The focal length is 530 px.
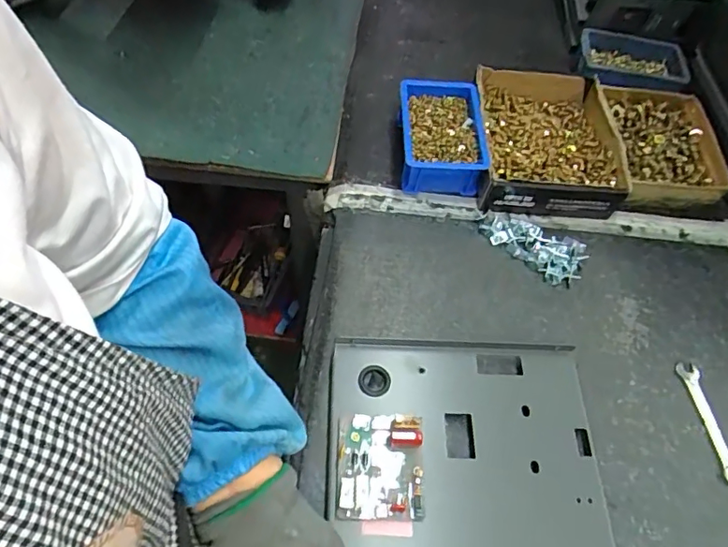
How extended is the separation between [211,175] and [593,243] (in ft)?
1.534

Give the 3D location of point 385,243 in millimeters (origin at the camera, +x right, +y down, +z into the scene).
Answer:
(23, -33, 582)

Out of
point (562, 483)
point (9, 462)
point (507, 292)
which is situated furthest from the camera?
point (507, 292)

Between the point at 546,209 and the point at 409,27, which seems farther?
the point at 409,27

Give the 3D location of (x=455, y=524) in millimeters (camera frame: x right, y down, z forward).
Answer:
(76, 208, 438)

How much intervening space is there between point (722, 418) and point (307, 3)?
0.744m

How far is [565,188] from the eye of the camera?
1.942ft

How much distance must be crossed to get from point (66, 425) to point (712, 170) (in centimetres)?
75.5

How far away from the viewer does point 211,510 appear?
12.92 inches

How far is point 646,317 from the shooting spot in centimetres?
57.8

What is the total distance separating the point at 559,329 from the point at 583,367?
0.151 ft

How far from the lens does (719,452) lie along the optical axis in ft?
1.665

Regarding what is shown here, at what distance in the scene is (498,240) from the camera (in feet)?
1.968

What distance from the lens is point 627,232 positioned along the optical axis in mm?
642

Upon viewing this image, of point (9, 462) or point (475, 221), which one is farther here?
point (475, 221)

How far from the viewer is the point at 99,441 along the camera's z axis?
0.189 meters

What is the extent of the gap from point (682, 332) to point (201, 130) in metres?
0.609

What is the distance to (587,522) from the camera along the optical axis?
1.463ft

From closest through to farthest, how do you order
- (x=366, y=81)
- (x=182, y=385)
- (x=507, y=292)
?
(x=182, y=385), (x=507, y=292), (x=366, y=81)

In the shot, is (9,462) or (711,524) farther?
(711,524)

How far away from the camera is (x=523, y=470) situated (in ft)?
1.519

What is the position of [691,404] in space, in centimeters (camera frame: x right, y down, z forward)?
(33.0, 13.2, 53.0)

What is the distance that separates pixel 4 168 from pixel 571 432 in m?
0.474
